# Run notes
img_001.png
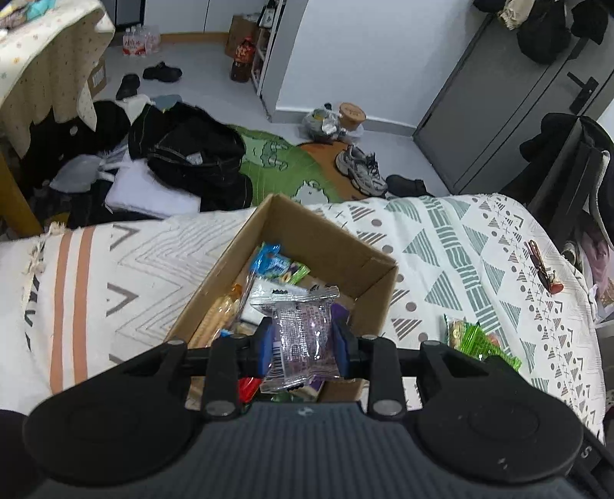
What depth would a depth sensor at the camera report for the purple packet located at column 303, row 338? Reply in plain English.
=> From where the picture was taken, the purple packet located at column 303, row 338 is about 0.140m away.
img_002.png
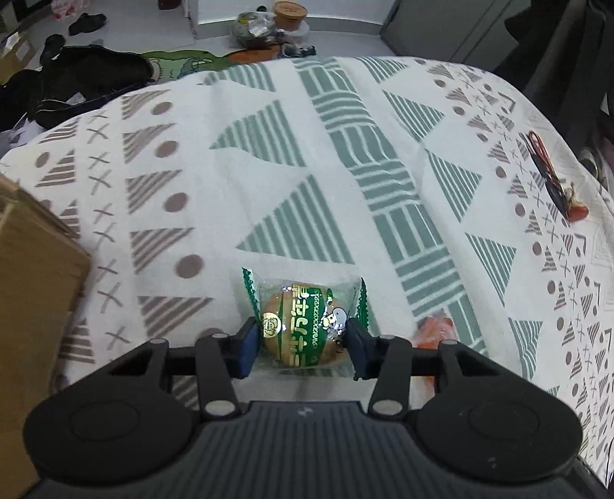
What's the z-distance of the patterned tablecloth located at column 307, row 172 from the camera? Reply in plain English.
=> From the lens, the patterned tablecloth located at column 307, row 172 is about 0.203m away.
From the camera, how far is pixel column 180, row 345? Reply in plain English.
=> The camera sees pixel column 180, row 345 at a depth of 0.149m.
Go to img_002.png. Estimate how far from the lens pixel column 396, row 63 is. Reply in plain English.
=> Along the camera's viewing axis, pixel column 396, row 63 is 0.272m out.
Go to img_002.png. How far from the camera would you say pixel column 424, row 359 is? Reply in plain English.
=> From the lens, pixel column 424, row 359 is about 0.092m away.
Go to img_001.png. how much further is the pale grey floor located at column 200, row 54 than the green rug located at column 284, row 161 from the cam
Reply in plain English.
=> The distance from the camera to the pale grey floor located at column 200, row 54 exceeds that to the green rug located at column 284, row 161 by 0.362m.
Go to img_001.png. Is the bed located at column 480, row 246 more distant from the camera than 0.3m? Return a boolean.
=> true
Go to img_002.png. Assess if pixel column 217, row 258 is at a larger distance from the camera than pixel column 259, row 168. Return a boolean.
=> false
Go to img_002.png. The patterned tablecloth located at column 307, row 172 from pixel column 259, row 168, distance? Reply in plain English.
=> Measured point to point, the patterned tablecloth located at column 307, row 172 and pixel column 259, row 168 are 0.035m apart.
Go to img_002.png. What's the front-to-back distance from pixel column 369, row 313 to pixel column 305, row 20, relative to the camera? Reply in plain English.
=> The range offset of pixel column 305, row 20 beyond pixel column 369, row 313 is 0.745m.
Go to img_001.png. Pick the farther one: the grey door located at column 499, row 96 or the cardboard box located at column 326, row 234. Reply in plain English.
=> Of the grey door located at column 499, row 96 and the cardboard box located at column 326, row 234, the more remote from the camera is the grey door.
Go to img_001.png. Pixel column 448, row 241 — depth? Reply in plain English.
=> Measured from the camera, pixel column 448, row 241 is 0.455m away.
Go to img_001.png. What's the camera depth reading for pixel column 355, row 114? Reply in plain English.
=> The depth at pixel column 355, row 114 is 1.192m.
